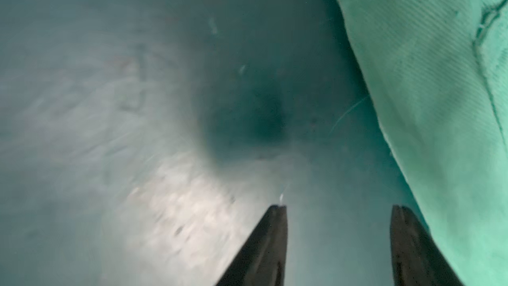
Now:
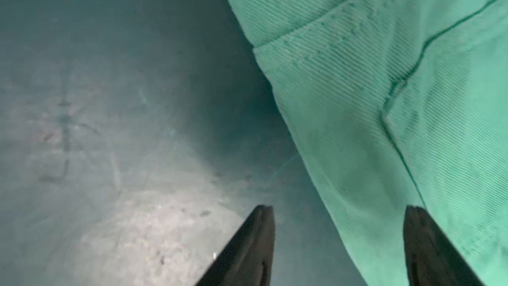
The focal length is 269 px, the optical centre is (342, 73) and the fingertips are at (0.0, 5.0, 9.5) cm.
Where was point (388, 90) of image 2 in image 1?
[480, 19]
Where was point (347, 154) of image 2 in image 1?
[429, 88]
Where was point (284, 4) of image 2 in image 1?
out of view
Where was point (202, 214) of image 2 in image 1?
[269, 156]
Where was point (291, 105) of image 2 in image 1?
[373, 33]
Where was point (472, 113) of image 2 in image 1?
out of view
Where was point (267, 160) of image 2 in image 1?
[332, 104]
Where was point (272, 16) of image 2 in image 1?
out of view
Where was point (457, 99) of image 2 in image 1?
out of view
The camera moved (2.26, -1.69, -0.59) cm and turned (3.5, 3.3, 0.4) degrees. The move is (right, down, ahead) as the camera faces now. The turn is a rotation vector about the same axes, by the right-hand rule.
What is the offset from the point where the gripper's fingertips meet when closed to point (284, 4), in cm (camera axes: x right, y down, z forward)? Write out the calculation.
Match in image 1: out of view, so can't triangulate
Depth: about 9.6 cm
Right of the camera: about -2.1 cm
Down from the camera: about -2.3 cm
From the fingertips = (right, down, depth) - fingertips = (-2.1, -2.3, 9.6) - (0.0, 5.0, 9.5) = (-2.1, -7.3, 0.1) cm
If I closed now, would that point be between the fingertips? no
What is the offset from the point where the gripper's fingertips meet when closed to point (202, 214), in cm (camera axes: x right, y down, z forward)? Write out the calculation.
Match in image 1: (269, 156)
Lens distortion: small
With the camera's turn undone = (269, 156) rotated by (-3.5, -3.3, -0.4) degrees = (251, 177)
Shift in x = 251 - 202 = 49 px
Pixels from centre = 251 - 342 = -91 px
Depth = (focal length * move right - pixels from centre * move ahead) / shift = (269 * 2.26 - (-91) * (-0.59)) / 49 = (607.94 - 53.69) / 49 = 554.25 / 49 = 11.3 cm
Right of the camera: about -5.9 cm
Down from the camera: about 5.6 cm
From the fingertips = (right, down, depth) - fingertips = (-5.9, 5.6, 11.3) - (0.0, 5.0, 9.5) = (-5.9, 0.6, 1.8) cm
If I closed now, would that point be between the fingertips? no
